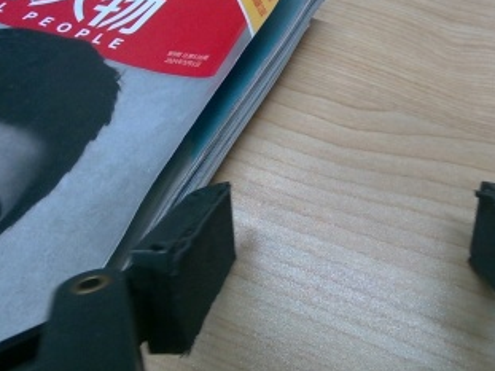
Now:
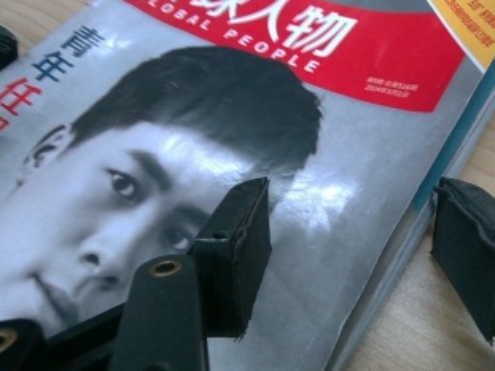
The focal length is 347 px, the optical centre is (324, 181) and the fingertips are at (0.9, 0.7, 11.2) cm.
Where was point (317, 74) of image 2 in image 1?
[120, 50]
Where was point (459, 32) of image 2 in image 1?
[247, 7]
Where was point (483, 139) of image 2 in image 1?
[275, 96]
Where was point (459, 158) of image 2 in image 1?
[241, 112]
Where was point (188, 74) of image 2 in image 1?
out of view
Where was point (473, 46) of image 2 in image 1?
[253, 18]
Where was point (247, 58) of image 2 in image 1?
[46, 38]
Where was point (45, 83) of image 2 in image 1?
out of view
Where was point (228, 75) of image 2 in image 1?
[23, 57]
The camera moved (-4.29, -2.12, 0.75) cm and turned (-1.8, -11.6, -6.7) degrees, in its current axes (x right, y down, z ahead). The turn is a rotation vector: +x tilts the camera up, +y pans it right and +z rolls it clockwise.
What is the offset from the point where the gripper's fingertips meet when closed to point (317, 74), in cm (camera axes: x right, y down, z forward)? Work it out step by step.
Same point in image 1: (120, 50)
Lens distortion: small
Corrected for the turn = (120, 50) rotated by (1.8, 11.6, 6.7) degrees = (219, 32)
Shift in x = 219 - 317 = -98 px
Pixels from centre = 219 - 324 = -105 px
Depth = (focal length * move right - pixels from centre * move ahead) / shift = (347 * (-4.29) - (-105) * 0.75) / (-98) = (-1488.63 - (-78.75)) / (-98) = -1409.88 / (-98) = 14.4 cm
Right of the camera = (x - centre x) * depth / focal length = (317 - 324) * 14.4 / 347 = -0.3 cm
Down from the camera = (y - centre y) * depth / focal length = (74 - 181) * 14.4 / 347 = -4.4 cm
From the fingertips = (right, down, depth) - fingertips = (-0.3, -4.4, 14.4) - (0.9, 0.7, 11.2) = (-1.2, -5.1, 3.2) cm
Between the fingers? no
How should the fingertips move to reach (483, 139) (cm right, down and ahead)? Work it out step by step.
Same point in image 1: (275, 96)
Lens distortion: small
Corrected for the turn = (275, 96) rotated by (1.8, 11.6, 6.7) degrees = (356, 84)
Shift in x = 356 - 483 = -127 px
Pixels from centre = 356 - 324 = 32 px
Depth = (focal length * move right - pixels from centre * move ahead) / shift = (347 * (-4.29) - 32 * 0.75) / (-127) = (-1488.63 - 24) / (-127) = -1512.63 / (-127) = 11.9 cm
Right of the camera = (x - centre x) * depth / focal length = (483 - 324) * 11.9 / 347 = 5.5 cm
Down from the camera = (y - centre y) * depth / focal length = (139 - 181) * 11.9 / 347 = -1.4 cm
From the fingertips = (right, down, depth) - fingertips = (5.5, -1.4, 11.9) - (0.9, 0.7, 11.2) = (4.6, -2.1, 0.7) cm
Between the fingers? no
